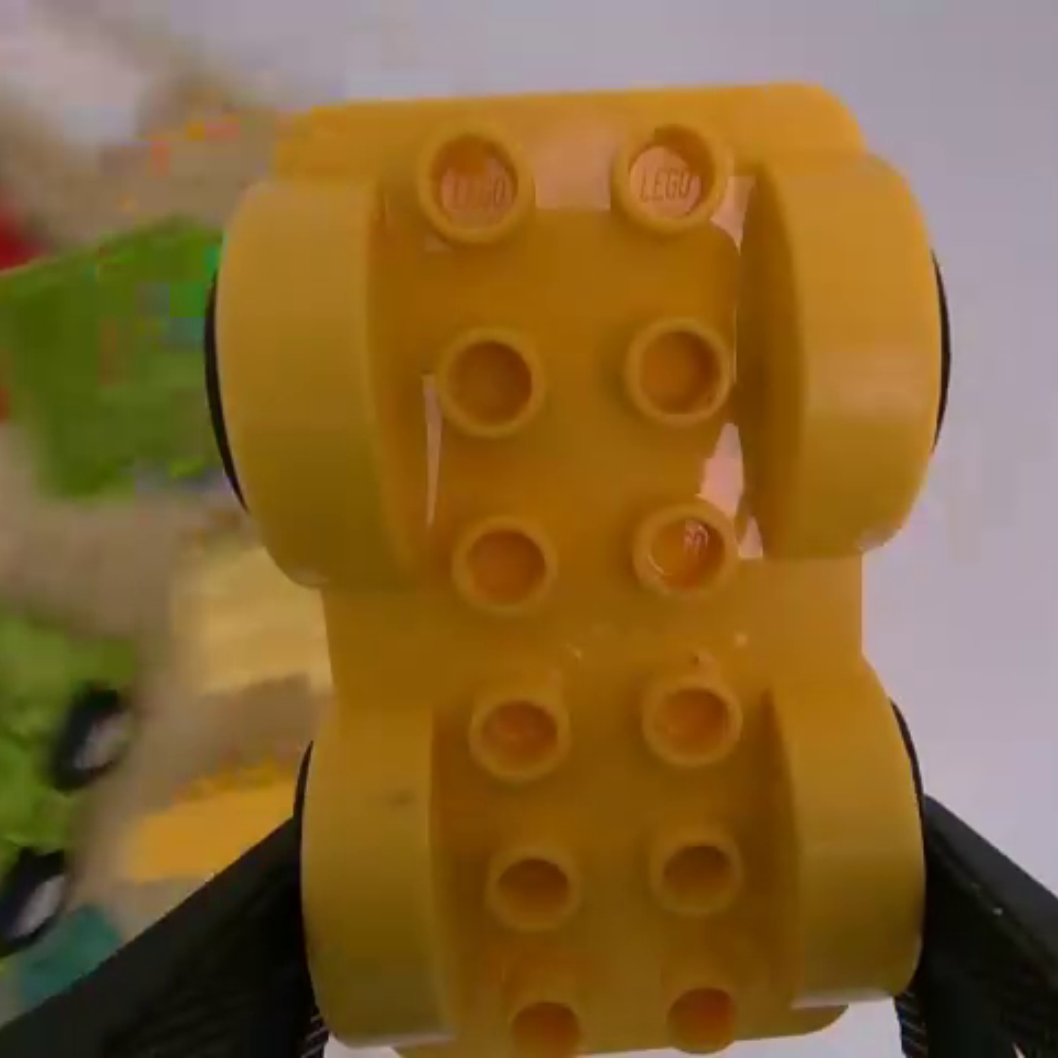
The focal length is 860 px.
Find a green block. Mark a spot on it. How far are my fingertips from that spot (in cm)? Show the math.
Where the fingertips would meet: at (616, 849), depth ≈ 9.5 cm
Green block: at (109, 353), depth ≈ 22.1 cm
Ahead = object depth − fingertip depth = 22.1 − 9.5 = 12.6 cm
Right of the fingertips ≈ -13.1 cm
Down from the fingertips ≈ -8.2 cm
Straight-line distance = √(ahead² + right² + down²) = √(12.6² + (-13.1)² + (-8.2)²) = 19.9 cm
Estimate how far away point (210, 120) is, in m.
0.254
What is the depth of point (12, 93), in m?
0.248
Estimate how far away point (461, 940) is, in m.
0.064
